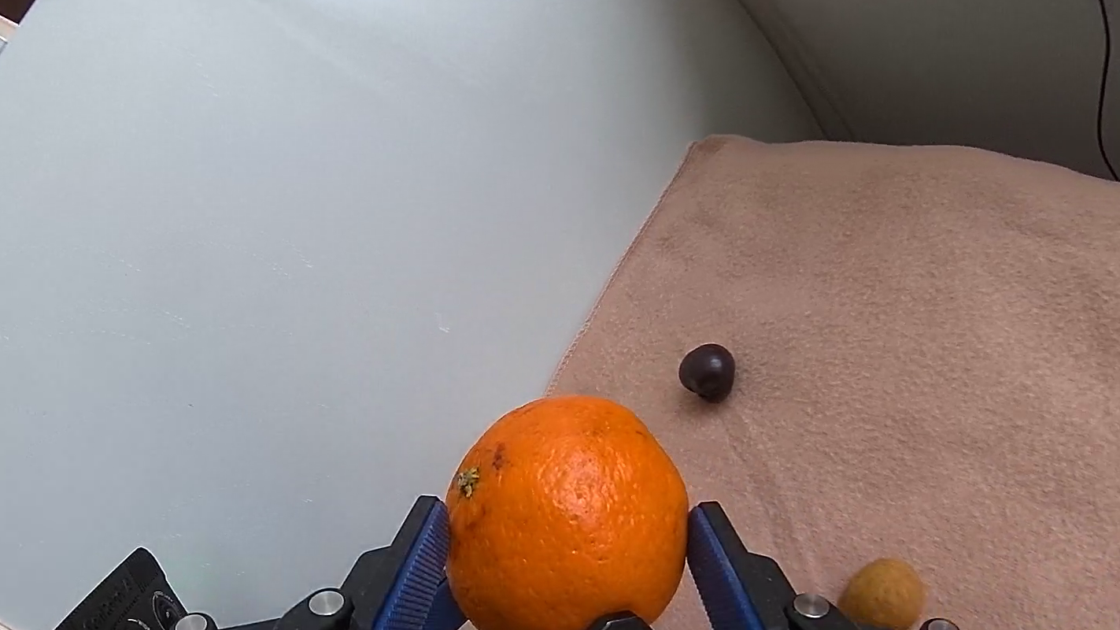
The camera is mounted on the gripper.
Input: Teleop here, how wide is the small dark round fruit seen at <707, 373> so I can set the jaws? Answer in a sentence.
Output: The true width of the small dark round fruit seen at <707, 373> is 2.3cm.
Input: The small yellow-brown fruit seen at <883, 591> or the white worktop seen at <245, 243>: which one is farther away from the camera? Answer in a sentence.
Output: Of the small yellow-brown fruit seen at <883, 591> and the white worktop seen at <245, 243>, the one farther from the camera is the white worktop.
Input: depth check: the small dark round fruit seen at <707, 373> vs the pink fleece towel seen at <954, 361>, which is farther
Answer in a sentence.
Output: In this photo, of the small dark round fruit seen at <707, 373> and the pink fleece towel seen at <954, 361>, the more distant one is the small dark round fruit.
